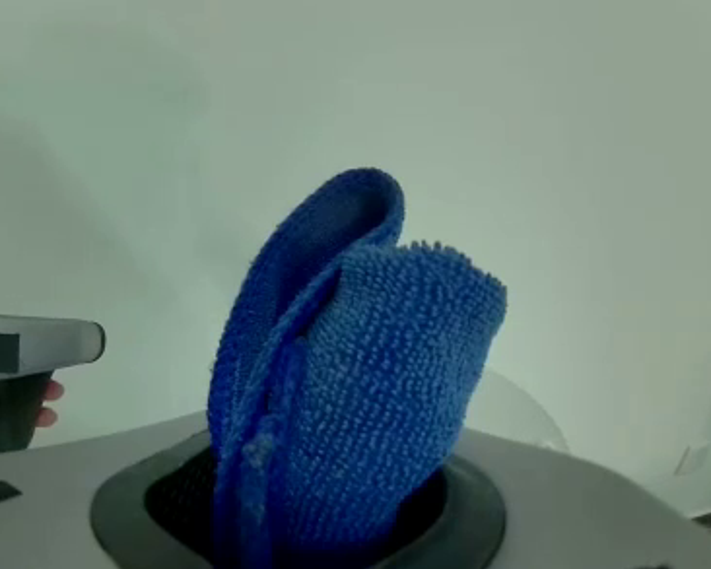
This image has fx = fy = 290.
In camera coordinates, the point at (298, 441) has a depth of 5.3cm.
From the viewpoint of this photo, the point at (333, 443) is 5.2cm away.
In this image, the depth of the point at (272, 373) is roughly 5.8cm.
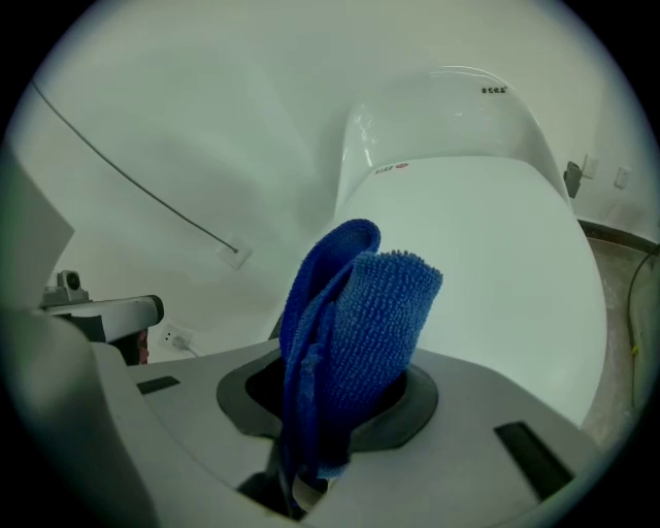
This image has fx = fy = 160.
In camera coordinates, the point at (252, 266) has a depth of 52.5cm.
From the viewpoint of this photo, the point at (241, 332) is 50.8cm away.
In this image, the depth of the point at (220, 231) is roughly 42.4cm.
